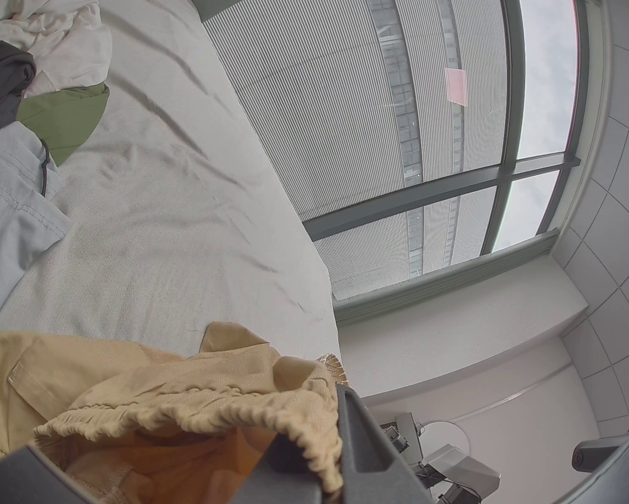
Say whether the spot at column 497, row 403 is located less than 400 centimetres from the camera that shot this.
Yes.

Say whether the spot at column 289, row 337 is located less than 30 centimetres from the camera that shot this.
No.

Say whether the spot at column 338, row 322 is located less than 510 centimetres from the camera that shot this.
Yes.

